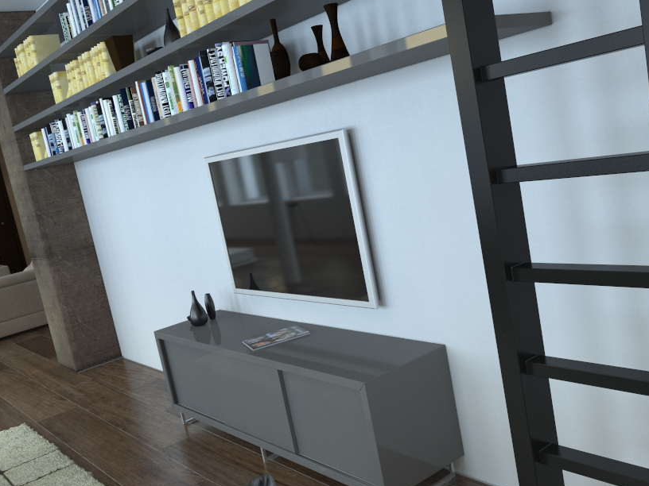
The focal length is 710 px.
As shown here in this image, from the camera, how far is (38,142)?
554cm

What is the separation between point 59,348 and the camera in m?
6.33

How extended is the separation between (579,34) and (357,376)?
57.7 inches

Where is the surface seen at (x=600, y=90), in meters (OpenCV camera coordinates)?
(0.83, -0.46, 2.11)

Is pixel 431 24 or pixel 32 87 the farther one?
pixel 32 87

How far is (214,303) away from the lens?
4570 mm

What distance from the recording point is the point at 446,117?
2620 mm

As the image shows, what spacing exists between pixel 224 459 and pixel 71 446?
1.21 meters

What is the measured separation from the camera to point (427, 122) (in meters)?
2.70

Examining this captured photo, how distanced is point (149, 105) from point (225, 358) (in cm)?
141

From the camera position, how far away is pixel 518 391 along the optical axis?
6.34 ft

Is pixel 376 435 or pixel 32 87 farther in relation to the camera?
pixel 32 87

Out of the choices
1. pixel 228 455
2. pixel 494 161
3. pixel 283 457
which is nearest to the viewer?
pixel 494 161

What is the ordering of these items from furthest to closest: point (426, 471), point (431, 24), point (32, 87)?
point (32, 87)
point (426, 471)
point (431, 24)

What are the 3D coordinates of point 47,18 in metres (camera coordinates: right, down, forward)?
(-1.82, -1.48, 4.75)

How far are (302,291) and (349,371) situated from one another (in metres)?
0.83

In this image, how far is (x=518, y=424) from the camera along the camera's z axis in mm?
1961

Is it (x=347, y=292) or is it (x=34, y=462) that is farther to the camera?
(x=34, y=462)

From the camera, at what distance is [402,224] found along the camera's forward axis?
2958 mm

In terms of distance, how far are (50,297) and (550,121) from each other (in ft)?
16.5

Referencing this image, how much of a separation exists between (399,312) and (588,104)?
130 centimetres

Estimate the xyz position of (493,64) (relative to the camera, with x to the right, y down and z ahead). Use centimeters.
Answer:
(43, -45, 178)

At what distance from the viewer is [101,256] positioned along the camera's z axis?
20.0 ft
